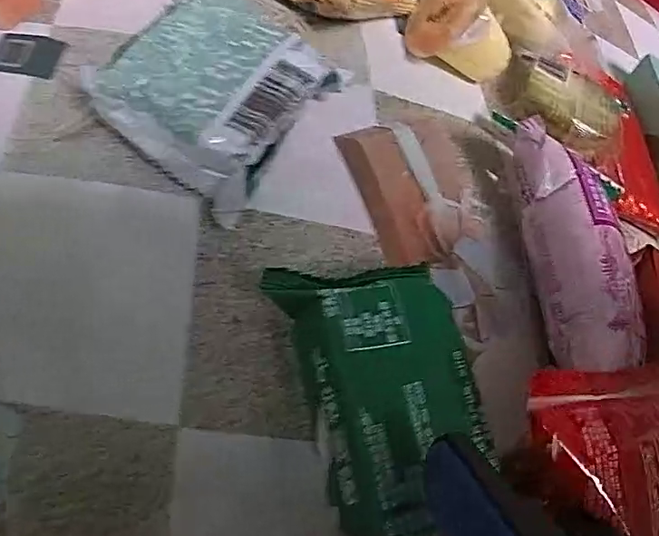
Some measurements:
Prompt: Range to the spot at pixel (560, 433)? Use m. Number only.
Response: 0.12

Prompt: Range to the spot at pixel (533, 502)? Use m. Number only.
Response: 0.09

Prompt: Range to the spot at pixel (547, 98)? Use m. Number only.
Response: 0.23

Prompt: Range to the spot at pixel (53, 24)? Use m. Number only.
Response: 0.17

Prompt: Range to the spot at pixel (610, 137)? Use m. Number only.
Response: 0.22

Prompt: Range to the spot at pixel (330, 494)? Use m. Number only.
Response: 0.14

